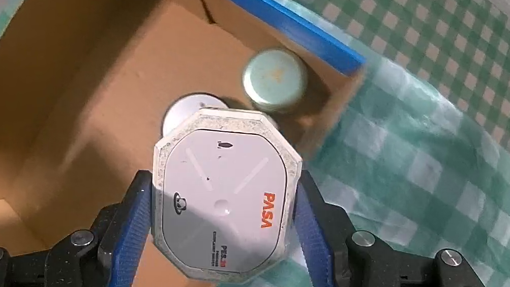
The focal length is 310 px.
the white octagonal PASA box grasp width: 49 millimetres.
the white octagonal PASA box camera distance: 104 millimetres.
